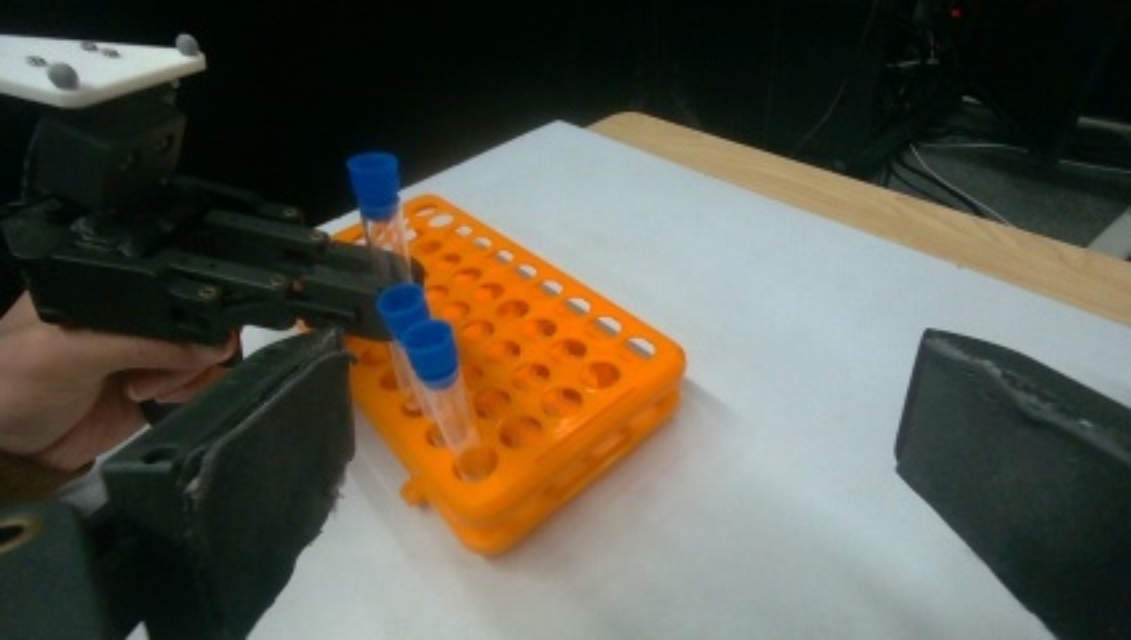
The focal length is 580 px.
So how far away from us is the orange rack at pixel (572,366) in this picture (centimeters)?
Roughly 26.4cm from the viewpoint.

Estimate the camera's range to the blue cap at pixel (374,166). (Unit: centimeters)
19.4cm, roughly.

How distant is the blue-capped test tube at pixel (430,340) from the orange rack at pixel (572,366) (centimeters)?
About 9.1cm, straight-line.

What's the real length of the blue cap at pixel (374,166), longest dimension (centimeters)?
Somewhere around 2.1cm.

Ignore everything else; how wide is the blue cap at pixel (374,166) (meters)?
That'd be about 0.015m.

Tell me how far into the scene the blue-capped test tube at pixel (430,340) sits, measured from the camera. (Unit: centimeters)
18.7cm, roughly.

